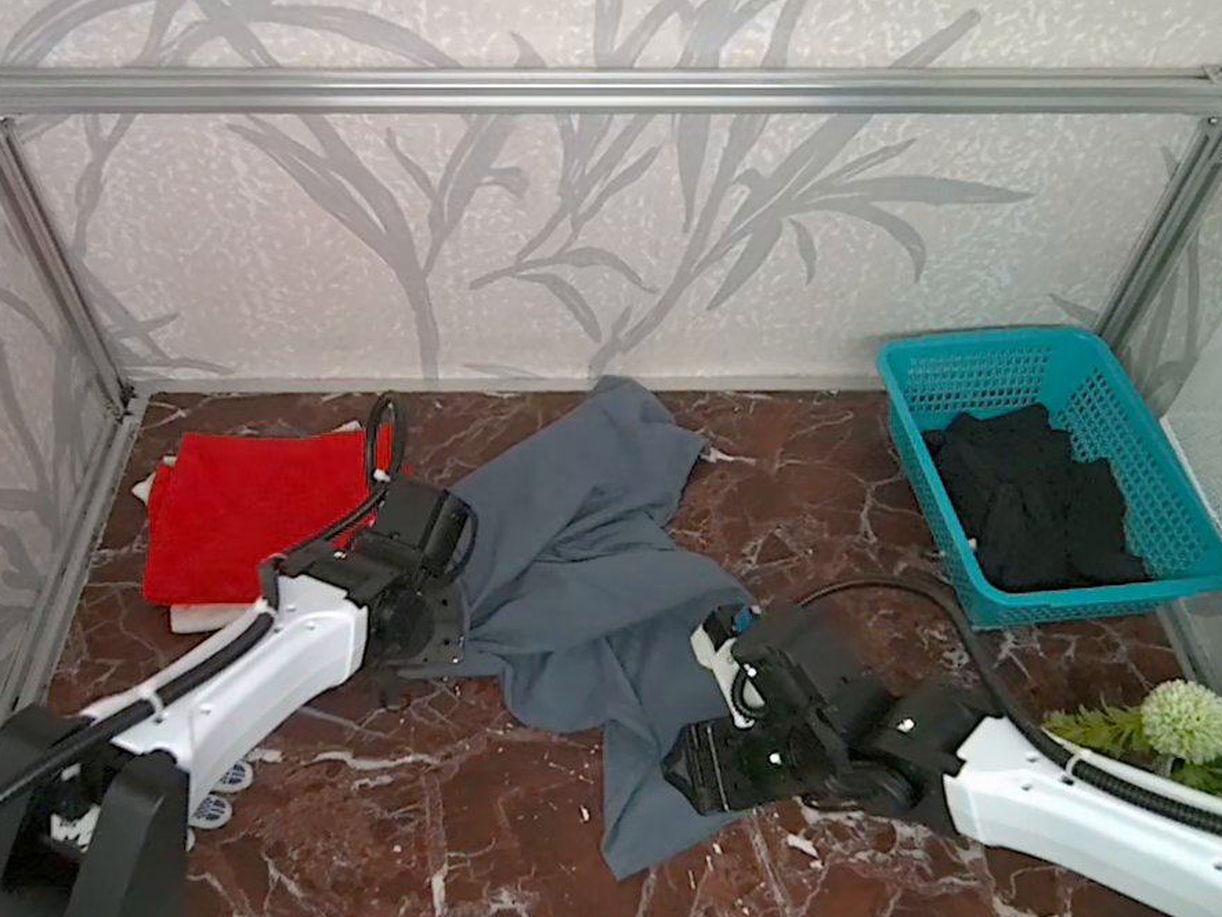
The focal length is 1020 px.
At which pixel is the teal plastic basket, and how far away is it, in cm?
(1049, 486), 110.8 cm
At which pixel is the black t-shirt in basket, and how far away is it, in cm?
(995, 483), 107.4 cm
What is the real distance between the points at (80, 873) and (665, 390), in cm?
89.1
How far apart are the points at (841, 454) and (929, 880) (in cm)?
49.0
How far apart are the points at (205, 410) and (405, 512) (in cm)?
60.2
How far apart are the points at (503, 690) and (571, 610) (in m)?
0.108
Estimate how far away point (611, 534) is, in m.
1.093
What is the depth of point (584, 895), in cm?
85.8
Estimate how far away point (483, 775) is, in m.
0.930
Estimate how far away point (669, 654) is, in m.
0.995
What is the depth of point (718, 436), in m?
1.195
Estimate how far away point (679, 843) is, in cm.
88.5
